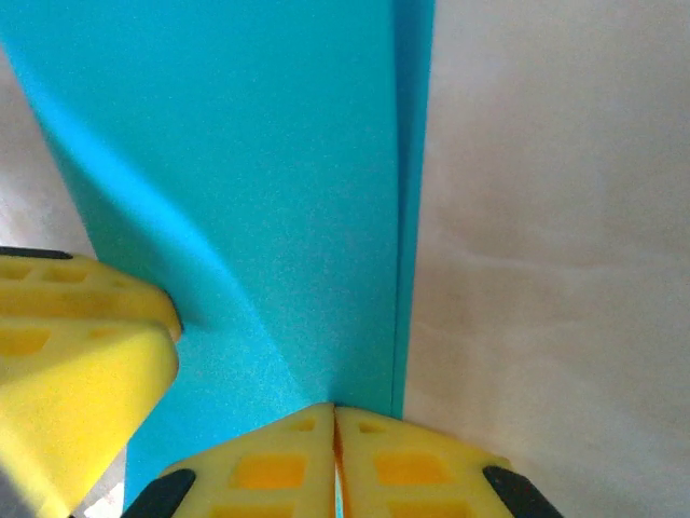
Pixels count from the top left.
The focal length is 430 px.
How far away does the sheet at (271, 162) sit from the point where this was shot?
Answer: Its depth is about 72 millimeters.
Can you tell me whether the spot at (386, 262) or the spot at (69, 205) is closer to the camera?
Answer: The spot at (386, 262), by the look of it.
Of the spot at (90, 63) and the spot at (397, 305), which has the smaller depth?
Answer: The spot at (397, 305), it seems.
